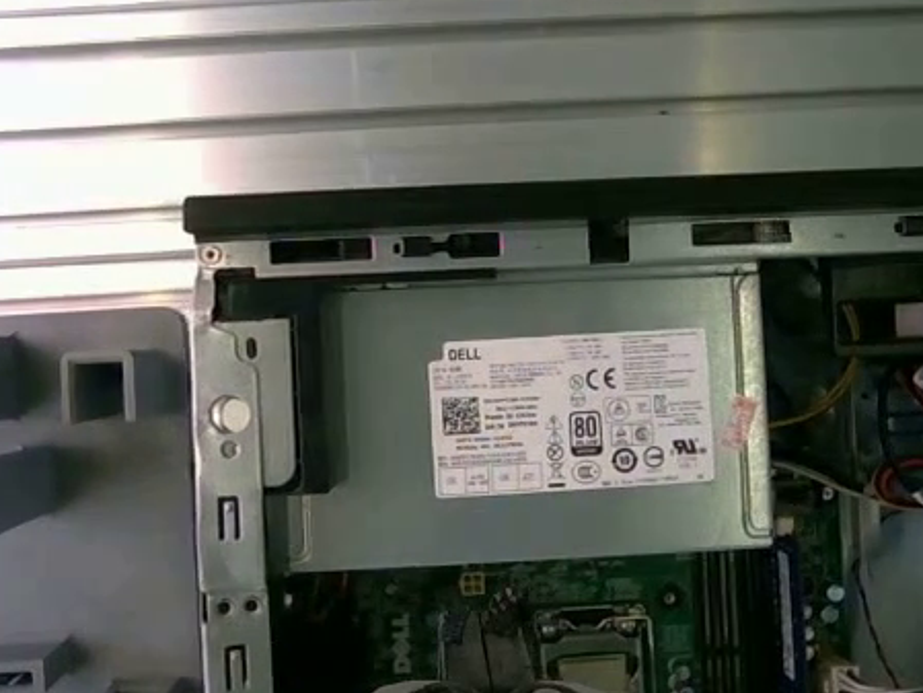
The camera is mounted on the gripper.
the white sticker grip opening: 4 centimeters
the white sticker len: 8 centimeters
